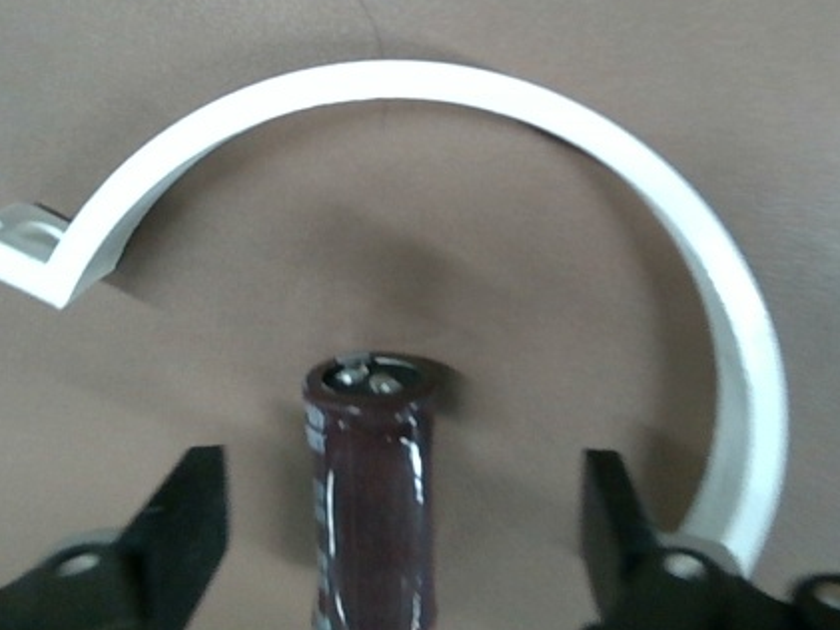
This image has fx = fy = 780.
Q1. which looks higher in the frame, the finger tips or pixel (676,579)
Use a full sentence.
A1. In the frame, the finger tips appear higher than pixel (676,579).

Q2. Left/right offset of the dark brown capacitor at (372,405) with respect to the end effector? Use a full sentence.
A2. The lateral offset of the dark brown capacitor from the gripper fingertips is 0.6 cm left.

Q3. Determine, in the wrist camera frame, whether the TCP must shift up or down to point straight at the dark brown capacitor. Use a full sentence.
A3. Per the wrist feed, pointing the jaws at the dark brown capacitor needs a move up.

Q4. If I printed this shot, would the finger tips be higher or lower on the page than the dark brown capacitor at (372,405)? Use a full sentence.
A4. The finger tips are lower in the shot.

